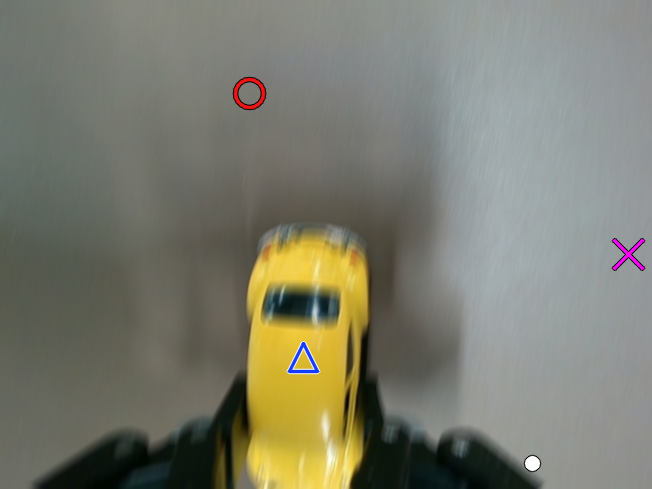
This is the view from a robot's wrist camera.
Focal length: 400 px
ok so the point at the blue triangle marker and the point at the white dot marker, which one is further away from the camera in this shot The point at the white dot marker.
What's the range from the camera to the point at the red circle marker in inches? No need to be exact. 6 inches.
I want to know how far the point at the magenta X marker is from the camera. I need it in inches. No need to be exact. 6 inches.
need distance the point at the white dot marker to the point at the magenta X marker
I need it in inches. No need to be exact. 4 inches.
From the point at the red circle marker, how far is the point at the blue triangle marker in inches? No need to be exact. 4 inches.
